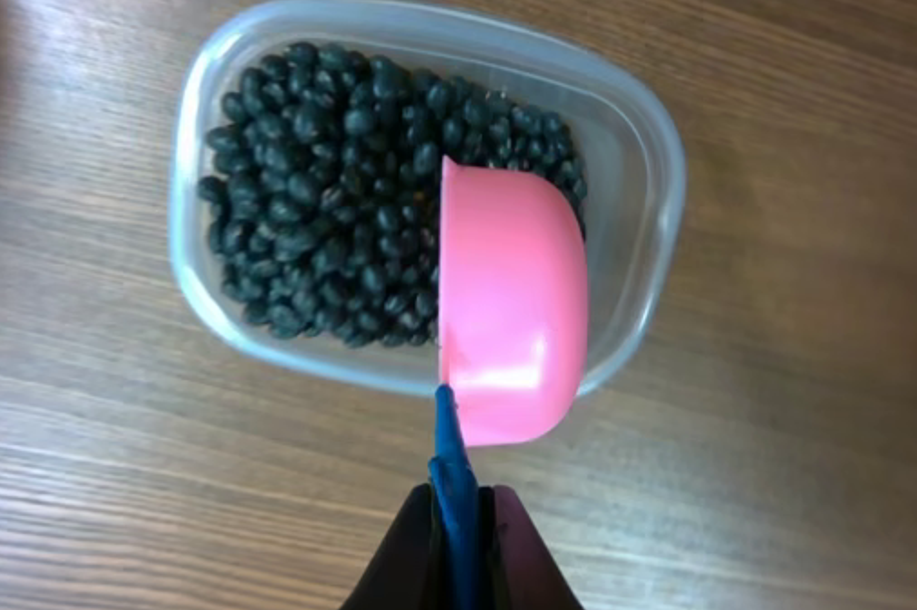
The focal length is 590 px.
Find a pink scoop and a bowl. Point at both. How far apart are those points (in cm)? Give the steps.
Pink scoop: at (513, 266), depth ≈ 12.3 cm
Bowl: at (453, 40), depth ≈ 17.3 cm
Difference in the image plane ≈ 7.1 cm
Depth difference = 17.3 - 12.3 = 5.0 cm
Straight-line distance = √(difference in the image plane² + depth difference²) = √(7.1² + 5.0²) = 8.7 cm
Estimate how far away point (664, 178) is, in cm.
18.5
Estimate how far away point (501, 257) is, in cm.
12.3
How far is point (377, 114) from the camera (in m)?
0.19
